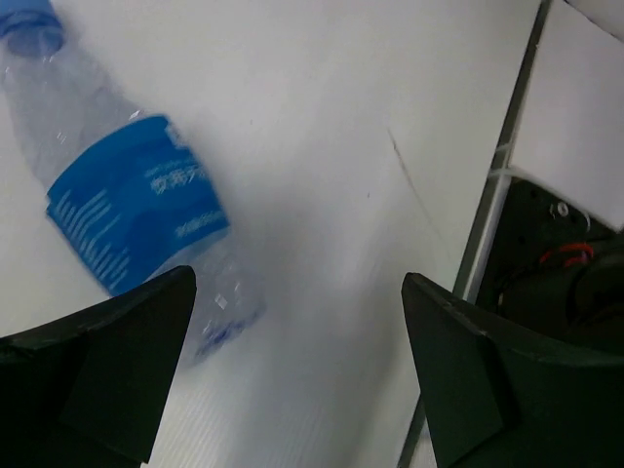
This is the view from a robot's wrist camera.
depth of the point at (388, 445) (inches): 9
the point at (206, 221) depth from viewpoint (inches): 7
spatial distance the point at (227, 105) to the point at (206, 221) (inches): 4
